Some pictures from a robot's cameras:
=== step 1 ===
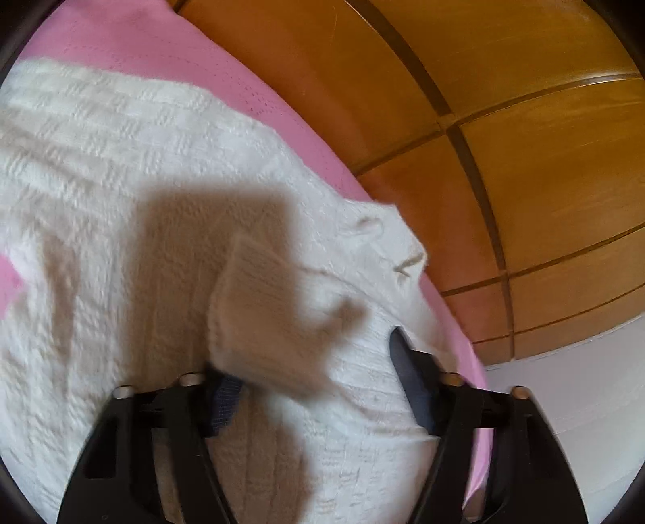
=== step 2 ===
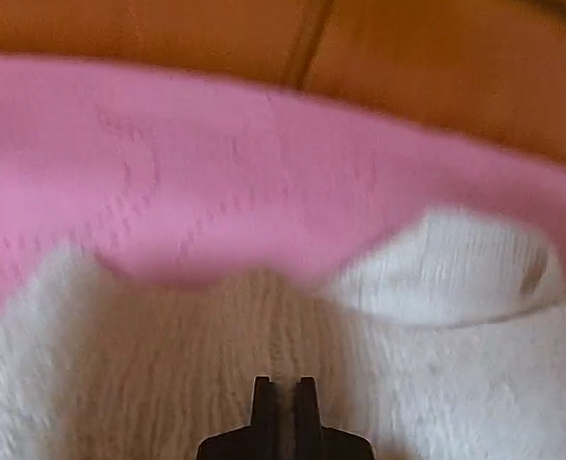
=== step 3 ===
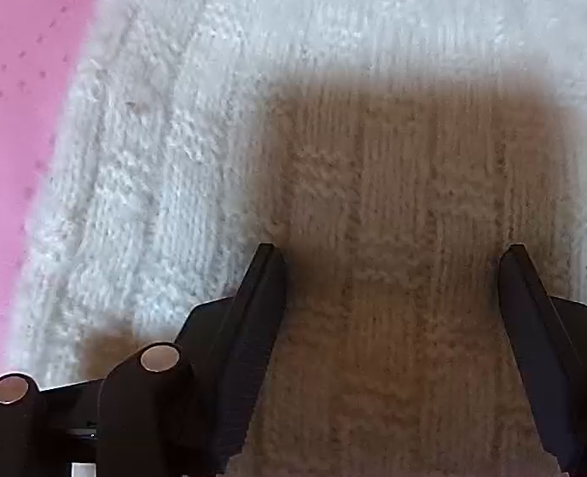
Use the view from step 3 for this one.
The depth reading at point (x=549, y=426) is 7.9 centimetres.
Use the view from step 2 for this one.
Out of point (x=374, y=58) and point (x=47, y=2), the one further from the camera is point (x=374, y=58).
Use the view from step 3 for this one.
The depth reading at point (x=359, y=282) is 13.7 centimetres.
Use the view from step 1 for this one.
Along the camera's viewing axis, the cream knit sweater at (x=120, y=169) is 8.2 centimetres out.
